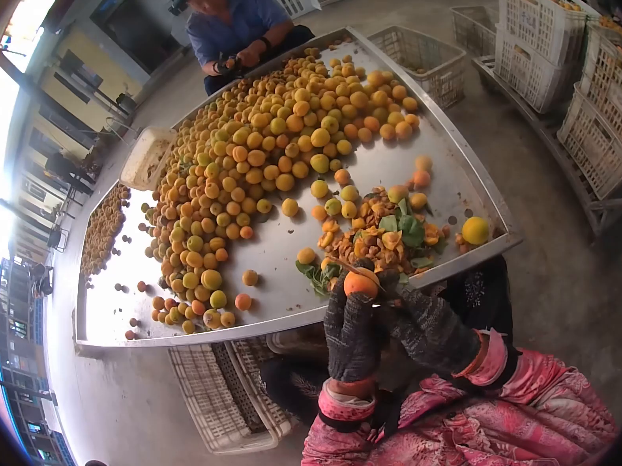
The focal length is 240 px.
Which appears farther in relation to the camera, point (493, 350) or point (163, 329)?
point (163, 329)

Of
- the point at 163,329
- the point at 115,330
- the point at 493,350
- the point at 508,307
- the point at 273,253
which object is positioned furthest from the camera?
the point at 115,330

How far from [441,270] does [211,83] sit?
114.8cm

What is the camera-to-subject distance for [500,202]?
34.7 cm

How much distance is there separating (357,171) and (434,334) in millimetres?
458

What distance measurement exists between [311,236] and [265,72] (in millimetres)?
780

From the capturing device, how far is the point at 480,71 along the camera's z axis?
735 mm

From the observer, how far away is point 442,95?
2.661 ft

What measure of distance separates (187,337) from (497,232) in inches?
29.54

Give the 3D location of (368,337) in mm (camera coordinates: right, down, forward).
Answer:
(60, 110, 233)

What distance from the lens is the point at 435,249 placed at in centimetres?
41.7

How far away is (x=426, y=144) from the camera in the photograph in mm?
500

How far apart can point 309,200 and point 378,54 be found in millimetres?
524

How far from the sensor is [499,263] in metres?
0.343

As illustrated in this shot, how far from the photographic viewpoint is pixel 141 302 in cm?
70.9

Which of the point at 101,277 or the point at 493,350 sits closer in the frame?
the point at 493,350

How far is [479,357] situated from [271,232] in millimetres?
511

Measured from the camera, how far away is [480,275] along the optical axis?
1.190ft

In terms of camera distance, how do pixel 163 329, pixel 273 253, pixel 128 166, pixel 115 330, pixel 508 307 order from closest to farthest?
pixel 508 307 < pixel 273 253 < pixel 163 329 < pixel 115 330 < pixel 128 166

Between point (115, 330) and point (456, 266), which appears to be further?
point (115, 330)

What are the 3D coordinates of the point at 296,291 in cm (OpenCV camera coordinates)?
(-3.0, 12.5, 50.5)

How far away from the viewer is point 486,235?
1.179ft

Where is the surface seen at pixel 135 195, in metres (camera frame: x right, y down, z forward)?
(-0.938, -0.188, 1.030)
